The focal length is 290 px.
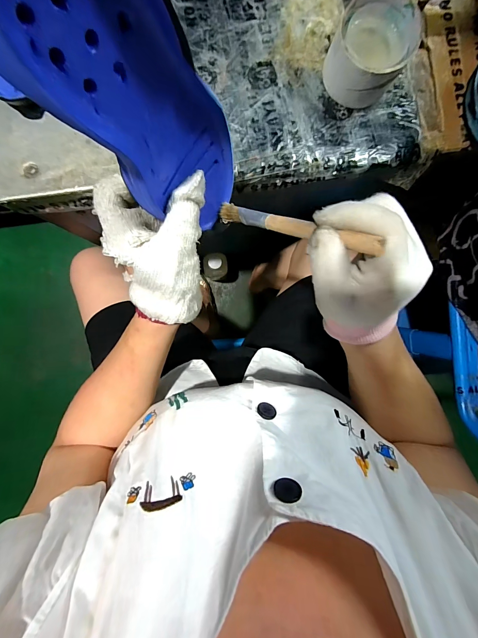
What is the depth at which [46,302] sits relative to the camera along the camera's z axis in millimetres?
1026

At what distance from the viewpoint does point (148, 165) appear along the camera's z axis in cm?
18.1

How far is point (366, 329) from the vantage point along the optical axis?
21.9 cm

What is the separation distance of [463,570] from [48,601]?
235 mm

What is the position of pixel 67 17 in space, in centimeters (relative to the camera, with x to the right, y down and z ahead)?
(-6.7, -11.7, 10.5)

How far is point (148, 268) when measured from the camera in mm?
214

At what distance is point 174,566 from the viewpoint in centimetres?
16.7

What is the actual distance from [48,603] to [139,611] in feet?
0.159

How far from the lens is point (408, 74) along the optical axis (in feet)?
1.063

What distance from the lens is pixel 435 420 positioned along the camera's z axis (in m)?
0.298

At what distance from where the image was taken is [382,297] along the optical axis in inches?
7.10

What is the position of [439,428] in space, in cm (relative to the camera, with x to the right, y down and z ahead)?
(20.1, 10.9, 30.1)

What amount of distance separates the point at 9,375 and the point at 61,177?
1.085 metres

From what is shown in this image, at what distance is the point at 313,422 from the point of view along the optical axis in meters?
0.252

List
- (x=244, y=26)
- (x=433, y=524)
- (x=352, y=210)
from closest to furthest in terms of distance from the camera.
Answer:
(x=352, y=210) < (x=433, y=524) < (x=244, y=26)

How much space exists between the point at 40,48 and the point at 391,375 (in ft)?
1.019

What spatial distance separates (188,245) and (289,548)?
218 millimetres

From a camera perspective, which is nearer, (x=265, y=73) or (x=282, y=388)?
(x=282, y=388)

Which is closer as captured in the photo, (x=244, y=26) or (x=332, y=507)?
(x=332, y=507)

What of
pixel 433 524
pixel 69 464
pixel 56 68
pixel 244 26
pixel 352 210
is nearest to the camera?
pixel 56 68

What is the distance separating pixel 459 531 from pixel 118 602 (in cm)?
21.1

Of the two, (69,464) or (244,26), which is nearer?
(69,464)

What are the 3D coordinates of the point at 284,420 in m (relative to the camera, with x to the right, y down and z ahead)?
(0.038, 0.086, 0.250)
